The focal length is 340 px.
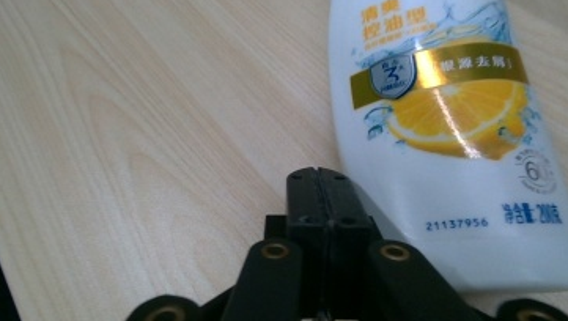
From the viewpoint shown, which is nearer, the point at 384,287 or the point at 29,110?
the point at 384,287

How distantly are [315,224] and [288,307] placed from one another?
0.023 m

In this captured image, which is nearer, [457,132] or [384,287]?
[384,287]

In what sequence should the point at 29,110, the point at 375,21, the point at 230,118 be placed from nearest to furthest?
the point at 375,21
the point at 230,118
the point at 29,110

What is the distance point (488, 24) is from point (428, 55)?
0.021 metres

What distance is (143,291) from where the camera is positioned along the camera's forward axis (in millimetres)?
125

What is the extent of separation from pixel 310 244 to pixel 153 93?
0.394ft

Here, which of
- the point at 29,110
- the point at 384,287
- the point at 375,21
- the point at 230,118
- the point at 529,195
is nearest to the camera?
the point at 384,287

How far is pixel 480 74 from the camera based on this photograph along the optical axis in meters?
0.096

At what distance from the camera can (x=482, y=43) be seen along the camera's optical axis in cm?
10.0

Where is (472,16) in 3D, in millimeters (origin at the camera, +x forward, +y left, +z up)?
(104, -57, 43)

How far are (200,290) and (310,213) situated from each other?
0.067 m

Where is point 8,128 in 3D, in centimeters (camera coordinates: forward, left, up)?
(16.8, 13.7, 1.6)

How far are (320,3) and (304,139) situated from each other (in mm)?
72

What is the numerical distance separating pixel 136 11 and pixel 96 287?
14.1cm

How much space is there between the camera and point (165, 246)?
131 millimetres

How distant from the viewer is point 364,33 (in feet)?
0.376

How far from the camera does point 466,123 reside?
93 millimetres

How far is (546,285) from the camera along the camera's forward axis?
8.5 centimetres

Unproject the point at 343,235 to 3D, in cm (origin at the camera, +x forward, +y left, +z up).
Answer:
(7.3, -1.3, -1.6)

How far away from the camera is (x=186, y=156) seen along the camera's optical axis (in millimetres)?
145

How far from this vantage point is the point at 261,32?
164 mm
